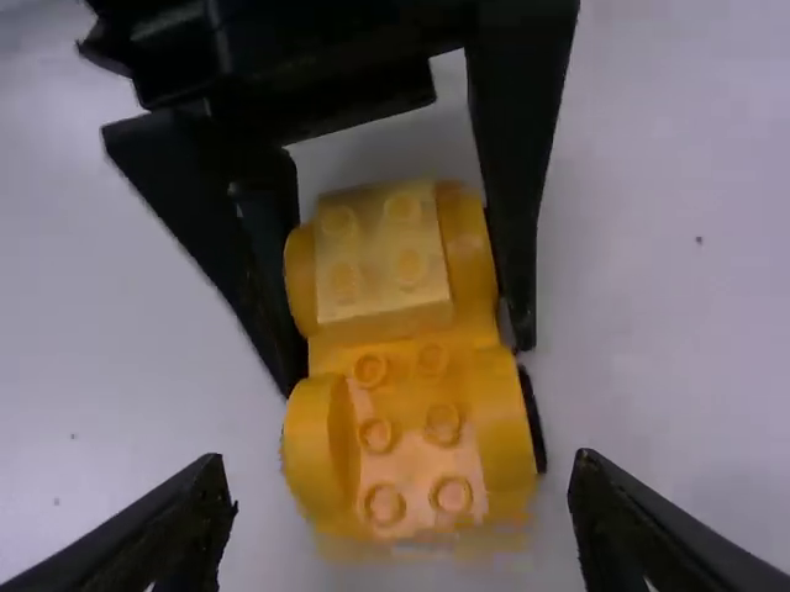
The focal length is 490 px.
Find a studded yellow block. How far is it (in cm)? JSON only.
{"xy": [407, 440], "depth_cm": 11.6}
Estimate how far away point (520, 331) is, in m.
0.124
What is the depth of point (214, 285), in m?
0.121
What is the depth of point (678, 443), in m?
0.122
